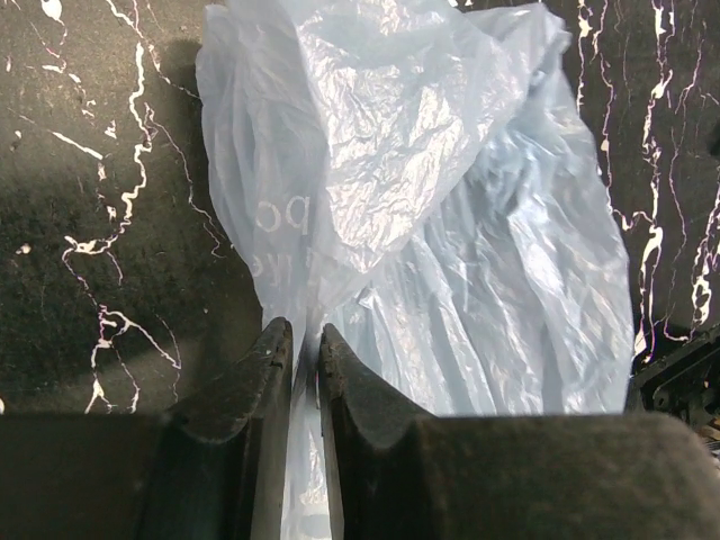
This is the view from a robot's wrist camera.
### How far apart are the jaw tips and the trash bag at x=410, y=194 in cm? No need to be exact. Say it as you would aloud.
five centimetres

